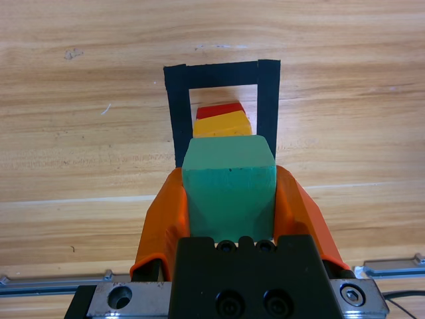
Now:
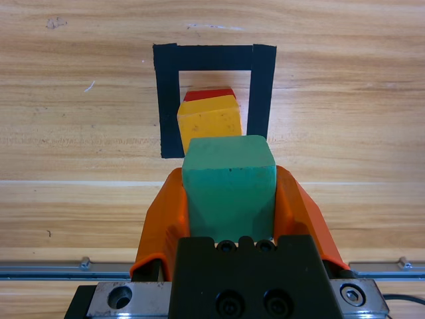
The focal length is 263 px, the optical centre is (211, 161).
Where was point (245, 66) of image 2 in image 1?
[251, 81]
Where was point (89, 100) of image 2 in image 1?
[106, 121]
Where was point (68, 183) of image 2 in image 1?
[89, 200]
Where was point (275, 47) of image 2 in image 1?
[279, 61]
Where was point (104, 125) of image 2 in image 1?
[121, 145]
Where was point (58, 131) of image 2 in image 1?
[78, 152]
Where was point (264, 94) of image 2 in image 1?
[271, 105]
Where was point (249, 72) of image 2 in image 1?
[255, 85]
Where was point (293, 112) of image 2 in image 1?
[300, 120]
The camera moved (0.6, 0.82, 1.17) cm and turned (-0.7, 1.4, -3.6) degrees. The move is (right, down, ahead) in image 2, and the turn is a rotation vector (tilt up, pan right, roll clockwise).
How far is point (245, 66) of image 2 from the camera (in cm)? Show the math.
Match in image 1: (251, 81)
Lens distortion: small
Without the rotation = (251, 81) rotated by (0.7, -1.4, 3.6) degrees = (250, 80)
Parallax in y = 80 − 66 = 14 px
Pixels from centre = 80 − 161 = -81 px
Depth = (focal length × move down − pixels from centre × move ahead) ÷ parallax = (263 × 0.82 − (-81) × 1.17) ÷ 14 = (215.66 − (-94.77)) ÷ 14 = 310.43 ÷ 14 = 22.2 cm
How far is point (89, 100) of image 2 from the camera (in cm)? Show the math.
Match in image 1: (106, 121)
Lens distortion: small
Without the rotation = (106, 121) rotated by (0.7, -1.4, 3.6) degrees = (101, 110)
Parallax in x = 101 − 89 = 12 px
Pixels from centre = 101 − 211 = -110 px
Depth = (focal length × move right − pixels from centre × move ahead) ÷ parallax = (263 × 0.6 − (-110) × 1.17) ÷ 12 = (157.8 − (-128.7)) ÷ 12 = 286.5 ÷ 12 = 23.9 cm
